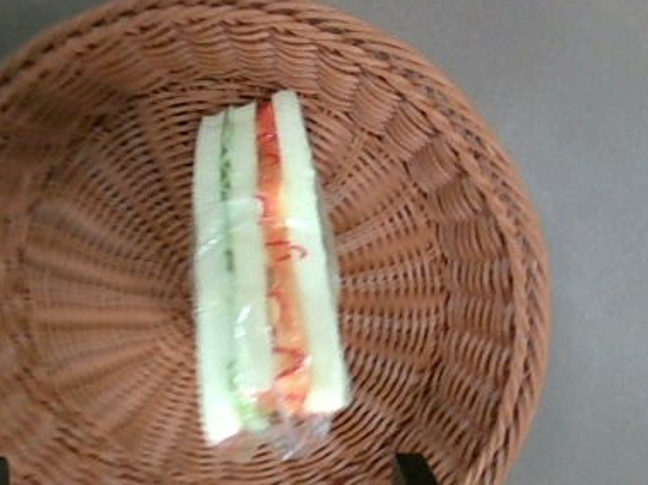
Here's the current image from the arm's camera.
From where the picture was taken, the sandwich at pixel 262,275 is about 0.243m away.
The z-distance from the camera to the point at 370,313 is 0.331m.
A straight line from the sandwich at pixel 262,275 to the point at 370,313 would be 0.102m long.
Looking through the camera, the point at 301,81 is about 0.302m away.
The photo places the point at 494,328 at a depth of 0.306m.
